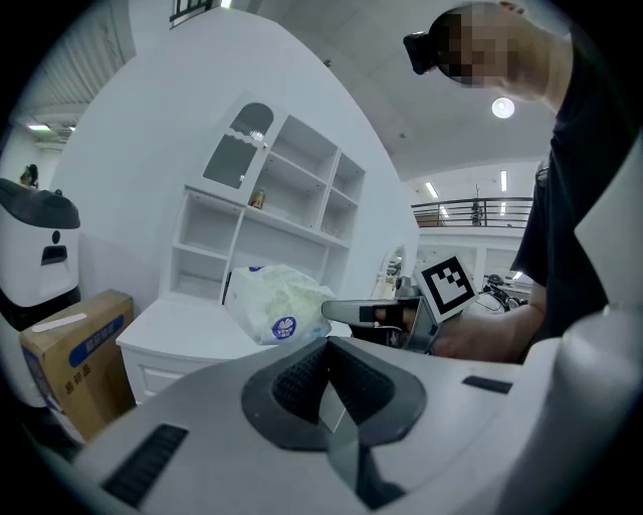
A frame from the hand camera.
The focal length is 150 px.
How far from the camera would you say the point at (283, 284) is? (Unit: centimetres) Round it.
Roughly 16 cm.
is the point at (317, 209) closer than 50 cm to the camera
No.
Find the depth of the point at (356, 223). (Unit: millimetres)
Roughly 1049 mm.
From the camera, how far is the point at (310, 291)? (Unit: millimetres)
Roughly 180 mm.
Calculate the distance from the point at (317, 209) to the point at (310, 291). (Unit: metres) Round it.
Roughly 0.80 m.
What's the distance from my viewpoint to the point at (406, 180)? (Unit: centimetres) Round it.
Roughly 458 cm.
